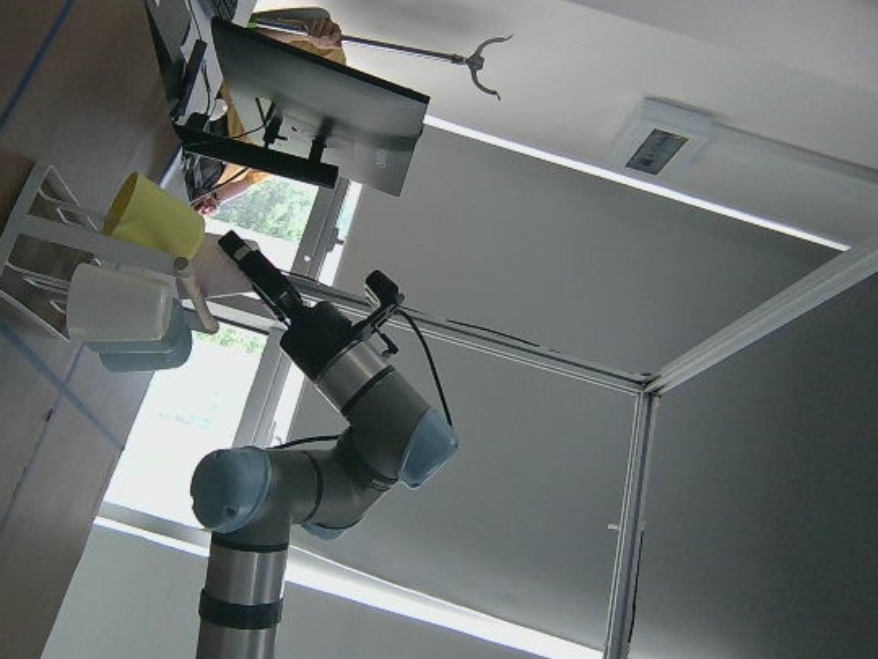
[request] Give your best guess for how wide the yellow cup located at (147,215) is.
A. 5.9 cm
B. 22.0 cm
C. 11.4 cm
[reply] A.
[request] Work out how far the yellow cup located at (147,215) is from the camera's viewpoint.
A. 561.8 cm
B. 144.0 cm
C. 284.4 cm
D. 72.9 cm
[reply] D.
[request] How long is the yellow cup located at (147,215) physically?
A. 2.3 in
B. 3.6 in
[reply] B.
